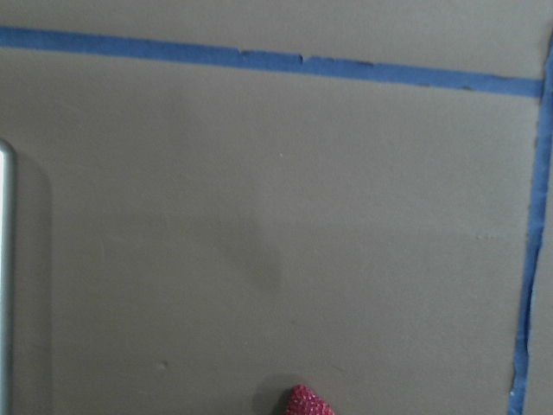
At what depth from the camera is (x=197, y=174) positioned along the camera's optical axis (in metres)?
0.203

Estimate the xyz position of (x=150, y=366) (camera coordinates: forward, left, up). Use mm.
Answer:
(207, 65, -81)

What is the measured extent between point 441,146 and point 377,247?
0.209ft

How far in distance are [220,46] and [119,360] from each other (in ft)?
0.549

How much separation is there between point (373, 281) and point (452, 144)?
8.4 centimetres

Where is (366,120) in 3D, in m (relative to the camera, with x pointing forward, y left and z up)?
(0.209, -0.047, 0.046)

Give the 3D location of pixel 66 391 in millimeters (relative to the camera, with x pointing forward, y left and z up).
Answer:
(204, 107, -92)

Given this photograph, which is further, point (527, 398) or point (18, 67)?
point (527, 398)

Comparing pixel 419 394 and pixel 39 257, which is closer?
pixel 39 257

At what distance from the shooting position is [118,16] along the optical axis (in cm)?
19.5

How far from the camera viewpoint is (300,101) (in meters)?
0.205

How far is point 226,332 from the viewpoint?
0.687ft

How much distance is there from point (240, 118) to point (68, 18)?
0.095 m

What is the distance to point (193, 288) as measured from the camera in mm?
207

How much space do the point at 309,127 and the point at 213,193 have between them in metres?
0.059

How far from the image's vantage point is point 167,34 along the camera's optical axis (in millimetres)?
197

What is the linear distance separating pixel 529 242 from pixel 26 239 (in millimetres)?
264

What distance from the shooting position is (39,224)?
0.197 meters

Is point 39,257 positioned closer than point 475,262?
Yes

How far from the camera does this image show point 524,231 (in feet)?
0.728

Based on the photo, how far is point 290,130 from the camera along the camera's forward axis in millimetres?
206
